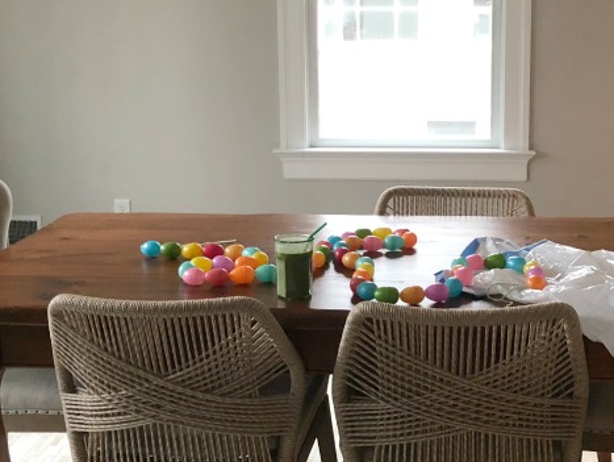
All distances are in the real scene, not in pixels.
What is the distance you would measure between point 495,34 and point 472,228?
1.63 m

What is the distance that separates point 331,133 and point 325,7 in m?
0.55

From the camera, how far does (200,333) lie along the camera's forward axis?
1841 mm

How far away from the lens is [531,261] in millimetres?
2257

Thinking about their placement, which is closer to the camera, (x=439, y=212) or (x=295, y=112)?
(x=439, y=212)

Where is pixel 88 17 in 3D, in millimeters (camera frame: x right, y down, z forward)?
(-924, -907, 4177)

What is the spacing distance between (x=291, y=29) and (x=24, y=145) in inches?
50.4

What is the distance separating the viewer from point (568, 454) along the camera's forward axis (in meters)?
1.87

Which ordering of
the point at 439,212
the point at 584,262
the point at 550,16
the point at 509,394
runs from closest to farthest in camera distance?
the point at 509,394 → the point at 584,262 → the point at 439,212 → the point at 550,16

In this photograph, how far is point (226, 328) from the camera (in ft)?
5.99

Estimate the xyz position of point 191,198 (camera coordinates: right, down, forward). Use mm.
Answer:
(-501, -147, 4319)

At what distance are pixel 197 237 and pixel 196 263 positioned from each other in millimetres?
360

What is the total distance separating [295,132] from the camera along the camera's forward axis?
13.8 feet

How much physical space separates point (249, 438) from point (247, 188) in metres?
2.39

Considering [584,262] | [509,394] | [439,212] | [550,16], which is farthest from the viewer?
[550,16]

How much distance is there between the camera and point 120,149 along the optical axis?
14.1 ft

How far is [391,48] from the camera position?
411cm

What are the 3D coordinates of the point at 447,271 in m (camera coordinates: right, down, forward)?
(0.31, 0.09, 2.18)

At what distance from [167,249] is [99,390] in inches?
20.7

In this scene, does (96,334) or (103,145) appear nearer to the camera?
(96,334)

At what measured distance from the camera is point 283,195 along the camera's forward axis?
427 centimetres

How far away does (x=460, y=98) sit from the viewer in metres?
4.12
